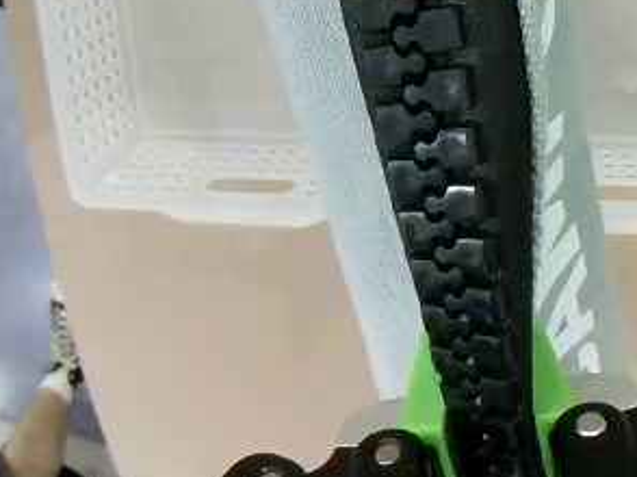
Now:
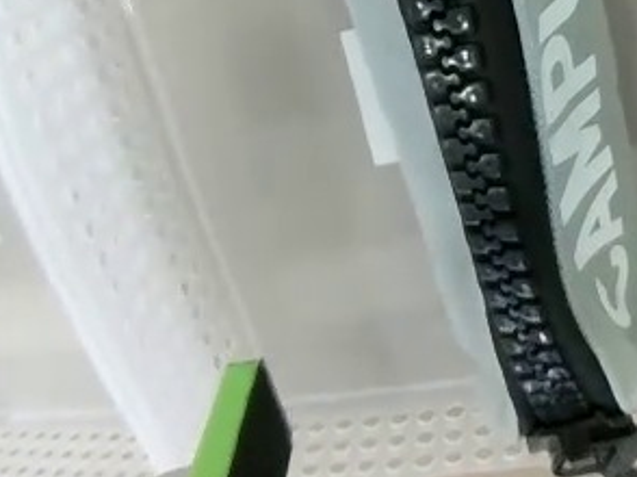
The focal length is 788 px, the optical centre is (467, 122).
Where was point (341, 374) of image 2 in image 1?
hidden
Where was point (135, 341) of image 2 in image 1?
hidden
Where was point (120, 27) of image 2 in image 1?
out of view
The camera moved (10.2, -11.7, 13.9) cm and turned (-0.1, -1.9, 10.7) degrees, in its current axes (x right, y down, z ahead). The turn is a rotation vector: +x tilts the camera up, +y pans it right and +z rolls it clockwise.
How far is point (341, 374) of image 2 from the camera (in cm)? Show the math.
Same point in image 1: hidden, so can't triangulate
Depth ≈ 31.7 cm
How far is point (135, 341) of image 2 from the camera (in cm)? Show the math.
Same point in image 1: hidden, so can't triangulate
Depth ≈ 23.9 cm
